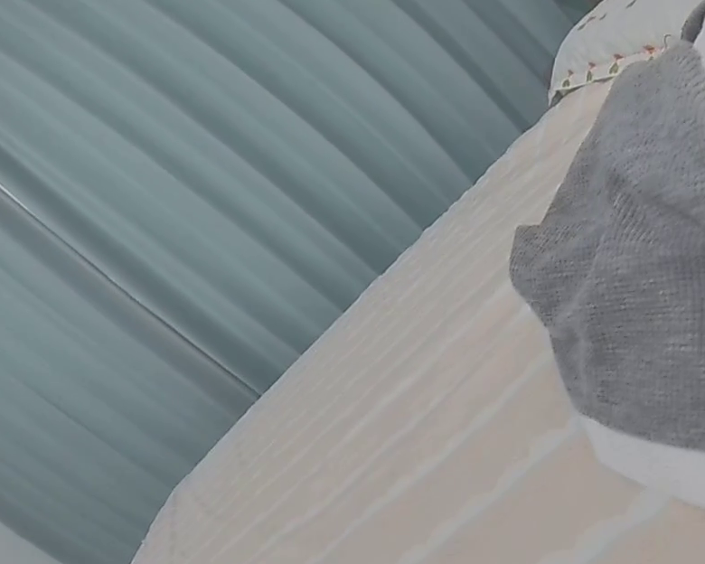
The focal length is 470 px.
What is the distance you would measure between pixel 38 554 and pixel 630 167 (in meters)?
2.857

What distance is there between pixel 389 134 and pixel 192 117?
574 millimetres

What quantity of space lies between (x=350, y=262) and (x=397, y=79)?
55.1 centimetres

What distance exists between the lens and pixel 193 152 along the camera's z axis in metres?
1.430

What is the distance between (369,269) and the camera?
1482 mm

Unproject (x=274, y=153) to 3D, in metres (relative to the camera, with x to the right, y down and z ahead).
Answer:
(-0.227, -0.384, 1.419)

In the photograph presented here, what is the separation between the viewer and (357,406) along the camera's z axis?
552 mm

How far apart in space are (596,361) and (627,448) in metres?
0.044

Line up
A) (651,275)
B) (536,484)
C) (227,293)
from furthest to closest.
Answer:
(227,293), (536,484), (651,275)

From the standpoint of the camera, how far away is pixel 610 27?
2.322 ft

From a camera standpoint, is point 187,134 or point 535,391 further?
point 187,134

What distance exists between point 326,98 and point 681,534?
54.85 inches

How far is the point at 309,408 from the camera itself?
726 mm

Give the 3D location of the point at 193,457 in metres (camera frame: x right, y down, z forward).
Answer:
(-0.640, 0.666, 1.716)

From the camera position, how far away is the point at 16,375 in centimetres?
165.5

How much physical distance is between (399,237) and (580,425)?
122.8 cm

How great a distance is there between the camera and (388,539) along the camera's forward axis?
295 mm

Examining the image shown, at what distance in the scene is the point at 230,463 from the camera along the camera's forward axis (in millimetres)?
924

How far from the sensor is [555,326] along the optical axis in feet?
0.776

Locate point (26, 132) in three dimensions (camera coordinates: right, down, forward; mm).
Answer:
(-1058, -558, 1420)

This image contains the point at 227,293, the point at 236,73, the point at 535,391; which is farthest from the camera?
the point at 227,293

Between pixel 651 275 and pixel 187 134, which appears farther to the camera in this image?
pixel 187 134

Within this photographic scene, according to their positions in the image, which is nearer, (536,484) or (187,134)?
(536,484)
